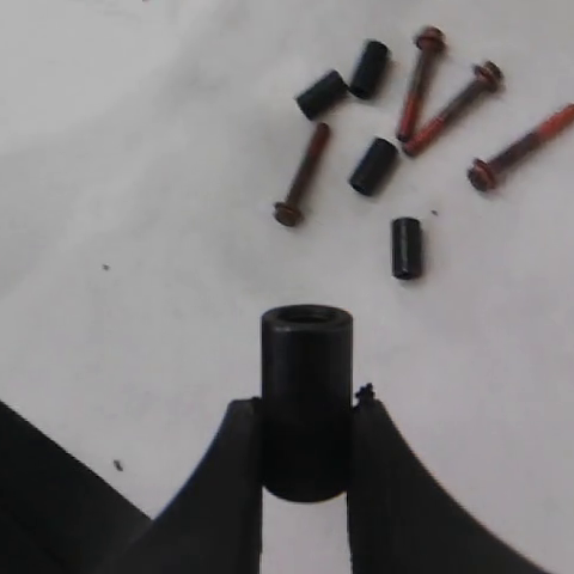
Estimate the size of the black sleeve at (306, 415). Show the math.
Physical span ≈ 3.7 cm
Edge pixels: (306, 305), (306, 502)
Apparent span = 502 - 305 = 197 px
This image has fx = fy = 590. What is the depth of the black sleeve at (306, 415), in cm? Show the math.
Depth = focal length · physical span / apparent span = 590 · 3.7 / 197 = 11.1 cm
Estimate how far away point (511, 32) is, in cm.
38.9
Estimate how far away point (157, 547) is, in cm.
7.2
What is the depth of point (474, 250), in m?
0.356
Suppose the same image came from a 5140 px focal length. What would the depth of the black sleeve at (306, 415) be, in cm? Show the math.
Depth = focal length · physical span / apparent span = 5140 · 3.7 / 197 = 96.5 cm
